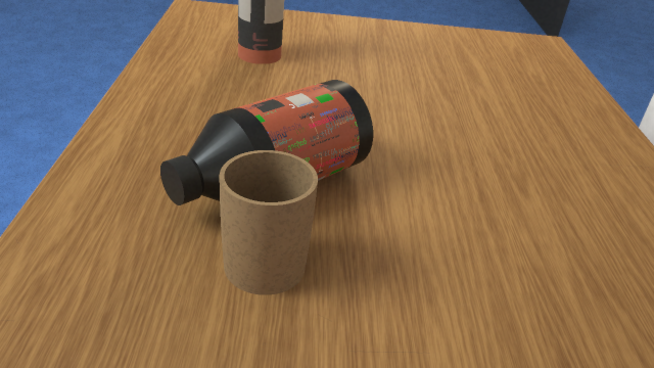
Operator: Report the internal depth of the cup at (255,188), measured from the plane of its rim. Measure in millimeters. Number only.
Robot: 64
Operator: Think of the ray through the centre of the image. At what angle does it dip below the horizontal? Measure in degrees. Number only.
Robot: 34
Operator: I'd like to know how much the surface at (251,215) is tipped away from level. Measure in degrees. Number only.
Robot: 89
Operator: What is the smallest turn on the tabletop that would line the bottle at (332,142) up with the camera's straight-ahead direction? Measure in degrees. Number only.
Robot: 45
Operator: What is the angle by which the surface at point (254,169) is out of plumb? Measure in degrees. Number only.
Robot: 1
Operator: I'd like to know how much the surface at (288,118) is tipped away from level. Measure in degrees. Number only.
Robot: 25
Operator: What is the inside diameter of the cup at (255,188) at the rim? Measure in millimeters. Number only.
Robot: 50
